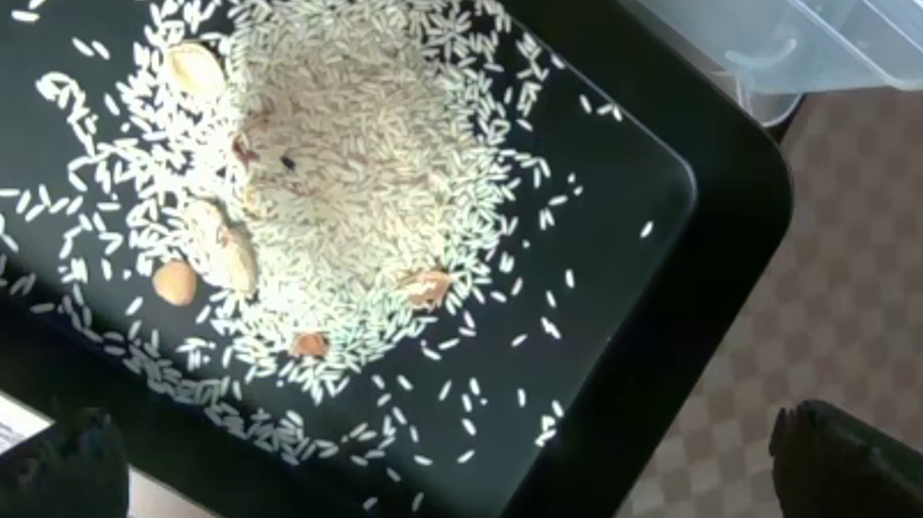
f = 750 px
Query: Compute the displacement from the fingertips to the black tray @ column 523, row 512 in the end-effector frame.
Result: 2.7 cm right, 14.3 cm down and 11.0 cm forward
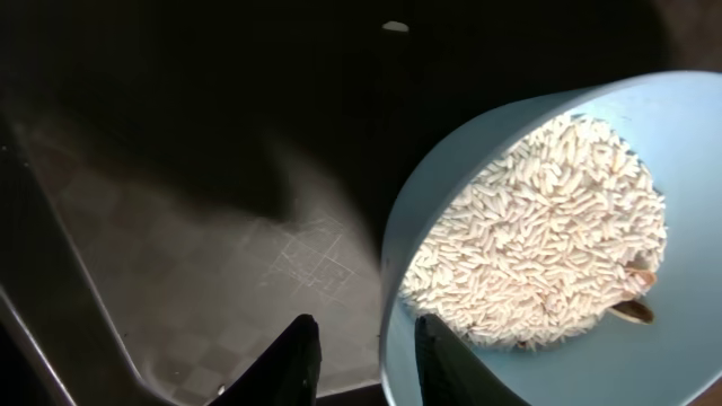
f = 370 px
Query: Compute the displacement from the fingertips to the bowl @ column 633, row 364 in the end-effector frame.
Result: 9.5 cm right, 3.4 cm down and 1.8 cm forward
